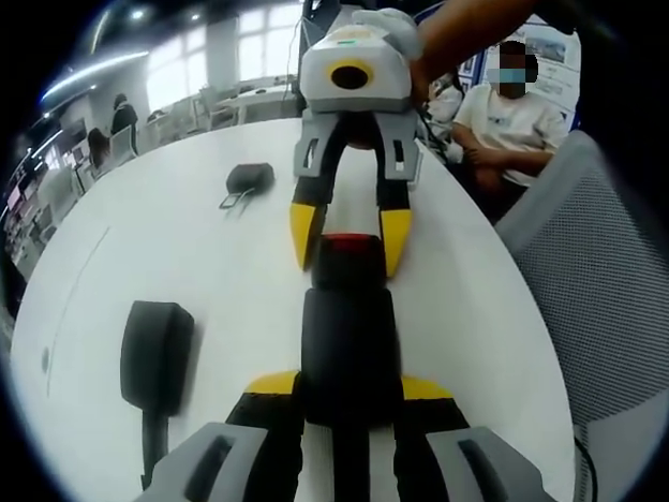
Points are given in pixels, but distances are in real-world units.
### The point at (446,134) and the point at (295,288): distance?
Approximately 152.3 cm.

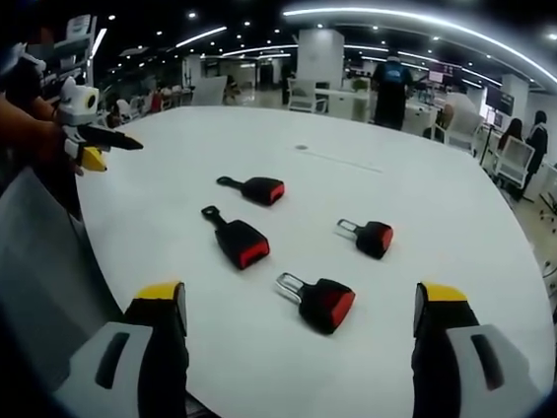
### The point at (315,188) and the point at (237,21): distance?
Approximately 593.1 cm.

